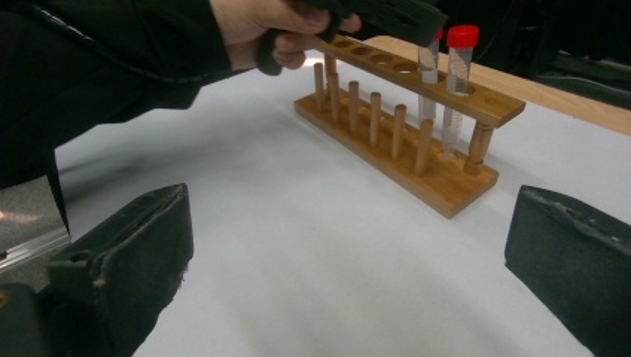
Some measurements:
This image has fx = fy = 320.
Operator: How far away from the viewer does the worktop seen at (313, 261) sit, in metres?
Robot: Approximately 0.253m.
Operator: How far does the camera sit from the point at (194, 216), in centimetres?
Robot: About 30.0cm.
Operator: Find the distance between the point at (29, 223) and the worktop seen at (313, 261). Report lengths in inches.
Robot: It's about 55.7in.
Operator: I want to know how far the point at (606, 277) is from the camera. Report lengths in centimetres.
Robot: Approximately 6.1cm.
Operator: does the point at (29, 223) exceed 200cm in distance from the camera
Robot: No
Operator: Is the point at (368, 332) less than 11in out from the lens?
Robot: Yes
